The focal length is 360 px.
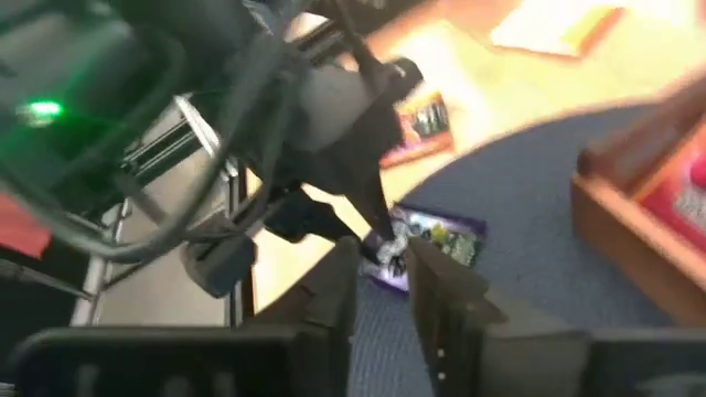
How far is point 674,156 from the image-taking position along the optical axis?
18.3cm

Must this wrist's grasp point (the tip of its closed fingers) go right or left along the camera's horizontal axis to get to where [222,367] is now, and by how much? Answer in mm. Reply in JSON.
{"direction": "left", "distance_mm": 23}

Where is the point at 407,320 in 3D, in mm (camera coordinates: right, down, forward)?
(35, 77, 228)

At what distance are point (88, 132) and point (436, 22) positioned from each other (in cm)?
36.8

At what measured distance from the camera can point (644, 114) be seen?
166 millimetres

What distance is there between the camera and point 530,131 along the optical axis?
260 millimetres

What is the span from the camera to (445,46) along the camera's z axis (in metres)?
0.364

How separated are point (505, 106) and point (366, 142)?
0.179m

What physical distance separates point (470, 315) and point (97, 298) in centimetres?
246.5

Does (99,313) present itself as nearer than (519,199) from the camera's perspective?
No

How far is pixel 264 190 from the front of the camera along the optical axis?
0.607 ft

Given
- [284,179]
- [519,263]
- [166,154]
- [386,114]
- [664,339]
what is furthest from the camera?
[166,154]

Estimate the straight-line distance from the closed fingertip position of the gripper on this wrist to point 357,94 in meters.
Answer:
0.076

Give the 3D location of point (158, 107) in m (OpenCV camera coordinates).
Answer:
(-0.082, -0.039, 0.149)

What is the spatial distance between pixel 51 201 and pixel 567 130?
0.286 meters

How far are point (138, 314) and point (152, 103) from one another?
6.204 ft

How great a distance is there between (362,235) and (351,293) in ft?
0.659

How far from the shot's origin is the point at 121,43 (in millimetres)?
134

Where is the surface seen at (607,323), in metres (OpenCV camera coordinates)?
(0.126, 0.062, 0.175)

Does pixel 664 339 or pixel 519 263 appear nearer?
pixel 664 339

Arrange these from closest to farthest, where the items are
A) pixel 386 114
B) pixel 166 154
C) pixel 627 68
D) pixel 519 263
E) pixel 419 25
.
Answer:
pixel 386 114
pixel 519 263
pixel 627 68
pixel 419 25
pixel 166 154

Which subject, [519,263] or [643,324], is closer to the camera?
[643,324]

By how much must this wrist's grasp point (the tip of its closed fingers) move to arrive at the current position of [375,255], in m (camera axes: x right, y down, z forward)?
(0.005, 0.020, 0.138)

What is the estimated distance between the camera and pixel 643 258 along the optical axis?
0.167m

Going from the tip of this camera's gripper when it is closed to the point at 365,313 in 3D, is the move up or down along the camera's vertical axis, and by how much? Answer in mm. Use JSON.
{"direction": "down", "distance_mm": 60}

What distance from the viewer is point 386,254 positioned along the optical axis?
0.259 m

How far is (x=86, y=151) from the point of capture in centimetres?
13.1
